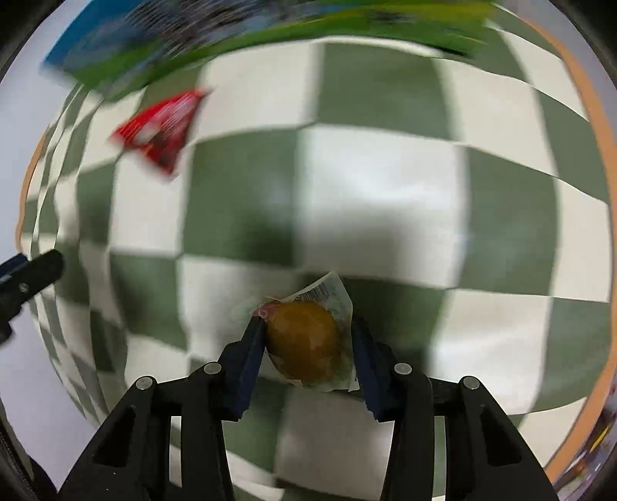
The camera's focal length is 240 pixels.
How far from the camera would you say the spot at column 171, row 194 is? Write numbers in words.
Fourteen centimetres
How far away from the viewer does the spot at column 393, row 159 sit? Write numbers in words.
Eleven centimetres
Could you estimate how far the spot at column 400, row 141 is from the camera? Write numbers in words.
Eleven centimetres
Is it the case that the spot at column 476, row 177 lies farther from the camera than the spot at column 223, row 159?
Nope
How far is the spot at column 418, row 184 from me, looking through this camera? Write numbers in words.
Eleven centimetres
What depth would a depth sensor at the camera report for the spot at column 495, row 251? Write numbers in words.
Ten centimetres
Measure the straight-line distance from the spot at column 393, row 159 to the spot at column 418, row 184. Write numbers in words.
Two centimetres
